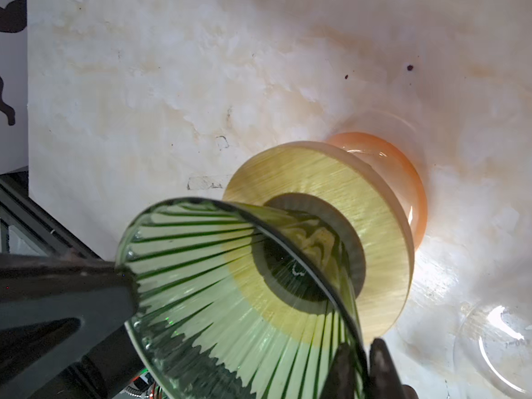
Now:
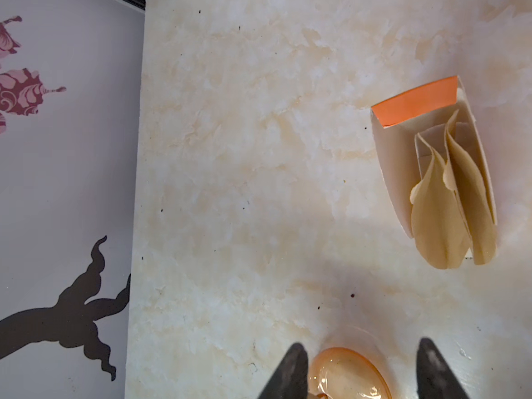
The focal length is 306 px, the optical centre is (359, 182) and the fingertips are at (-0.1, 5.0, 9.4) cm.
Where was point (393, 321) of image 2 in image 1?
[464, 118]
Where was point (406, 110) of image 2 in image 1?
out of view
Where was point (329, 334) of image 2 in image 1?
[352, 117]
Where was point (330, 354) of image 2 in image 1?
[353, 140]
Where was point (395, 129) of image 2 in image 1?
out of view
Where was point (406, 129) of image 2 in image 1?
out of view
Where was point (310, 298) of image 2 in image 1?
[336, 59]
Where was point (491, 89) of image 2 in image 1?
out of view
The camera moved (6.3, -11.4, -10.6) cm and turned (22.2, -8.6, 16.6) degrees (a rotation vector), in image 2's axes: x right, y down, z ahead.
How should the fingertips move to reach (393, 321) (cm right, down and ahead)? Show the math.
Match in image 1: (464, 118)
Lens distortion: small, but non-square pixels can throw off triangulation
Estimated depth ≈ 30.1 cm
Right of the camera ≈ 3.4 cm
Down from the camera ≈ 12.8 cm
From the fingertips = (right, down, depth) - fingertips = (3.4, 12.8, 30.1) - (-0.1, 5.0, 9.4) = (3.5, 7.8, 20.7) cm
Would the fingertips close on that exact spot? no
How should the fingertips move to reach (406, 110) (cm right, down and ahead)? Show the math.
Match in image 1: out of view, so can't triangulate
Estimated depth ≈ 17.9 cm
Right of the camera ≈ 2.7 cm
Down from the camera ≈ -4.0 cm
From the fingertips = (right, down, depth) - fingertips = (2.7, -4.0, 17.9) - (-0.1, 5.0, 9.4) = (2.8, -9.0, 8.5) cm
Would the fingertips close on that exact spot? no
